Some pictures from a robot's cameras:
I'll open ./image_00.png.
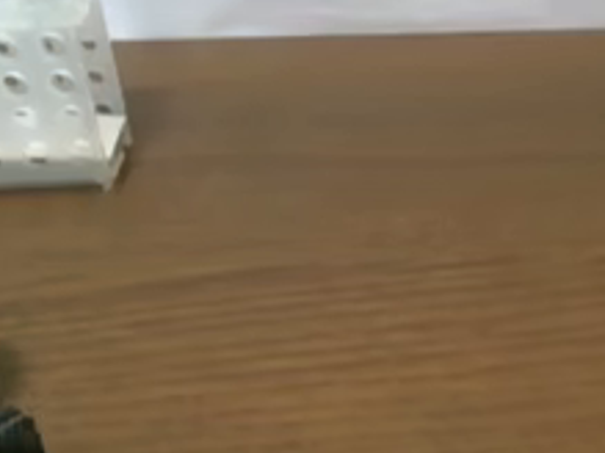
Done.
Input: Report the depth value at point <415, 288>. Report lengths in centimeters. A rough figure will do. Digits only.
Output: 39
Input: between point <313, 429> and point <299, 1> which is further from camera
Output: point <299, 1>
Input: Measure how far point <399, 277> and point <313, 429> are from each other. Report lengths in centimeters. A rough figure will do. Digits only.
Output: 9
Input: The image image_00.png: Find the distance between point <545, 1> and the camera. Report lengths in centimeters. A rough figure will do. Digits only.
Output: 60
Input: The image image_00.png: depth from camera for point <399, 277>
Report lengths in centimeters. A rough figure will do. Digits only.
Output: 40
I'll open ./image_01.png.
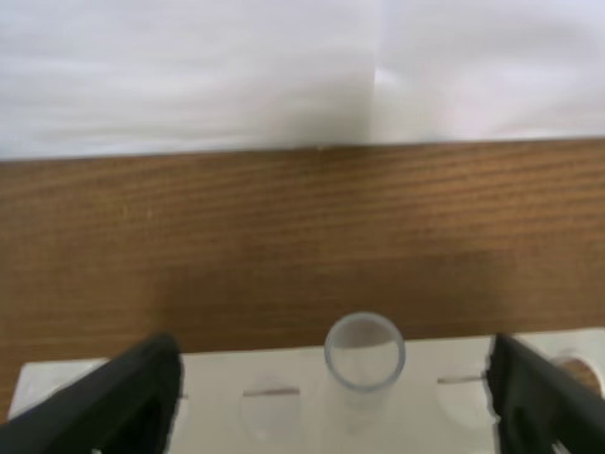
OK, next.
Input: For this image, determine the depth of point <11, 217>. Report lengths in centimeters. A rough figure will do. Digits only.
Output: 28
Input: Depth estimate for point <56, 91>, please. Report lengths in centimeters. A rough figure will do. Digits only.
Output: 24
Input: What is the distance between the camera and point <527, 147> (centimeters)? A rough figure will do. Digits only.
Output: 26
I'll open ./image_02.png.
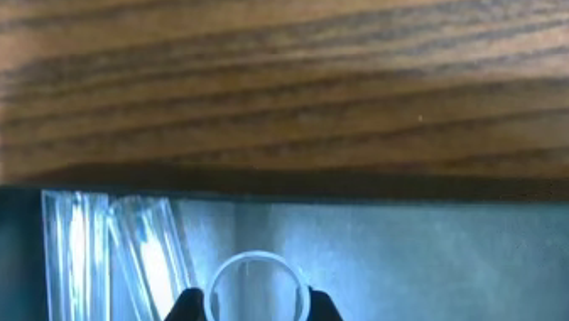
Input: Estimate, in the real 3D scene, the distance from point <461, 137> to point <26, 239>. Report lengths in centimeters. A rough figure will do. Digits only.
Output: 12
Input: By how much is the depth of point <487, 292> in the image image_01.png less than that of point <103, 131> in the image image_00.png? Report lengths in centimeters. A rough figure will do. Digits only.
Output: 27
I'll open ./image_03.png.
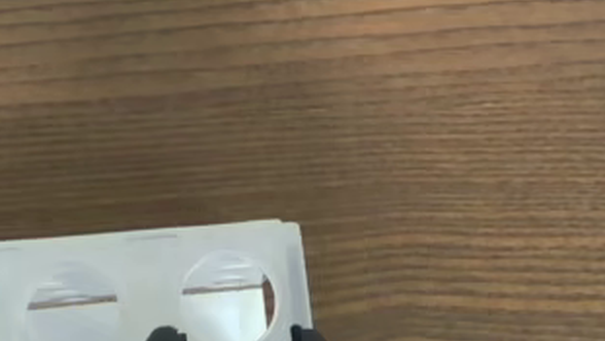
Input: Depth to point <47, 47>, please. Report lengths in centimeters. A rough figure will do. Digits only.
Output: 22
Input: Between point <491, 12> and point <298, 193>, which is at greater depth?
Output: point <491, 12>
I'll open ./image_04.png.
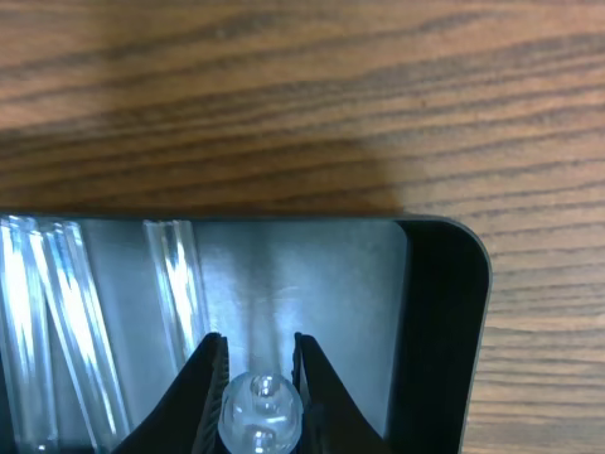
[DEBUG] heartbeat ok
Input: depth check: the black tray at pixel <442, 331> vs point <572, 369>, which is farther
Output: point <572, 369>
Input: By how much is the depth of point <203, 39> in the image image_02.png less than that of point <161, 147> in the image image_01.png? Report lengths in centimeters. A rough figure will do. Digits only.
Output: 14
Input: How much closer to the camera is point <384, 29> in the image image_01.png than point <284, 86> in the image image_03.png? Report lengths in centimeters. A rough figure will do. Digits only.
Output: 4
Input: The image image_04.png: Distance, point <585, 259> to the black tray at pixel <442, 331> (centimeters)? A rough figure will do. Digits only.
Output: 8
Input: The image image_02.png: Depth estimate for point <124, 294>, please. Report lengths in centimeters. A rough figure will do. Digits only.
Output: 15
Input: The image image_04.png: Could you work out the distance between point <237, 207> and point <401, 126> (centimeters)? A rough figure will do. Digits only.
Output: 7
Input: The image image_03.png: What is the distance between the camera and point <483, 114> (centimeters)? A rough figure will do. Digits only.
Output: 25
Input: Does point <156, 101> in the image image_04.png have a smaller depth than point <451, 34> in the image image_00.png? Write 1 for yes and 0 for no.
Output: 1
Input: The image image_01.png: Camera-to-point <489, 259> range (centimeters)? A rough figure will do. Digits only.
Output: 22
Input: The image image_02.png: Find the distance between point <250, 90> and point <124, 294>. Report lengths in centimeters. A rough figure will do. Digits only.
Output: 7
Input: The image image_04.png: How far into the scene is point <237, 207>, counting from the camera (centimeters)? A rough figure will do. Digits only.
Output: 16
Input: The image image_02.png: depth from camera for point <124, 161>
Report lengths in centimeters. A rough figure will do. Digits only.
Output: 15
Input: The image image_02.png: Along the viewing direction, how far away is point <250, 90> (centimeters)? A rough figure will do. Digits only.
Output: 15
